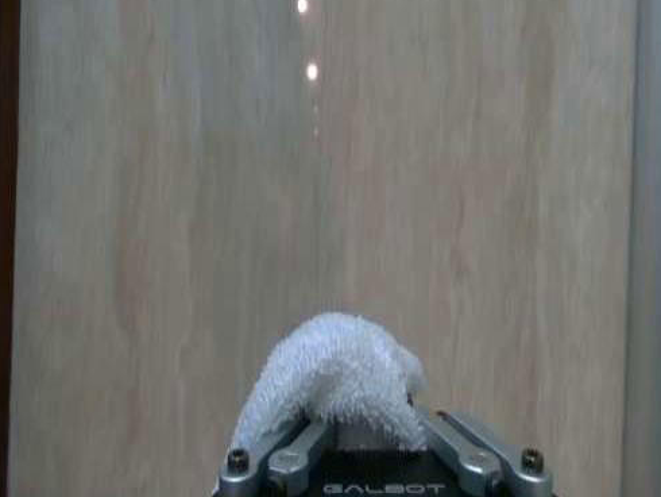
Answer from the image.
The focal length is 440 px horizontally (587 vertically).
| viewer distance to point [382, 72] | 30.9 centimeters |
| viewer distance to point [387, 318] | 31.0 centimeters |
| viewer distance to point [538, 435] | 30.6 centimeters |
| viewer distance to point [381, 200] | 30.9 centimeters |
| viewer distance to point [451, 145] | 30.9 centimeters |
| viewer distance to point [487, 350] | 30.7 centimeters |
